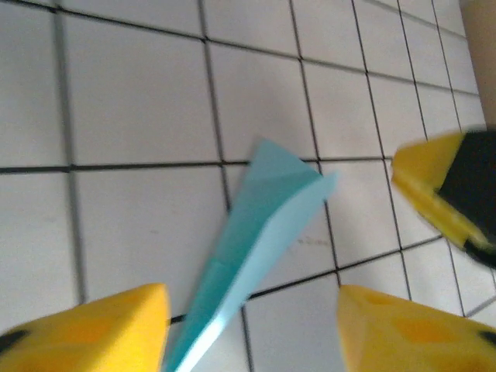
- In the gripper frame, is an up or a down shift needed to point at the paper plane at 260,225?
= down
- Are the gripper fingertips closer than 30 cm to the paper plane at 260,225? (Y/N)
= Y
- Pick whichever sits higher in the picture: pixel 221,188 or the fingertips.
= pixel 221,188
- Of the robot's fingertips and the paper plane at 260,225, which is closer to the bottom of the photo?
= the robot's fingertips
